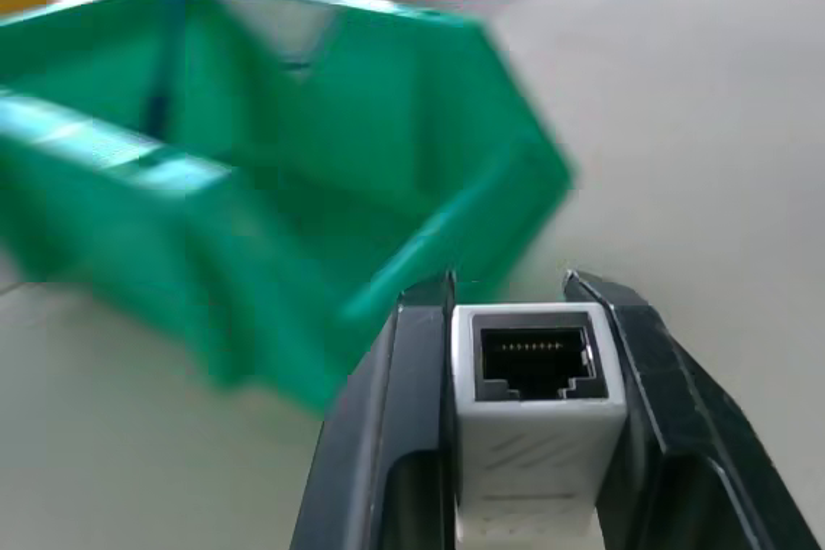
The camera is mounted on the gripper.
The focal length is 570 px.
Input: Could you tell me the width of the white coupler? No need to be exact. Write numbers in words.
Output: Nineteen millimetres.
Input: What is the true length of the white coupler, not its size in pixels? No need to be exact. Write numbers in words.
Output: Thirty-two millimetres.
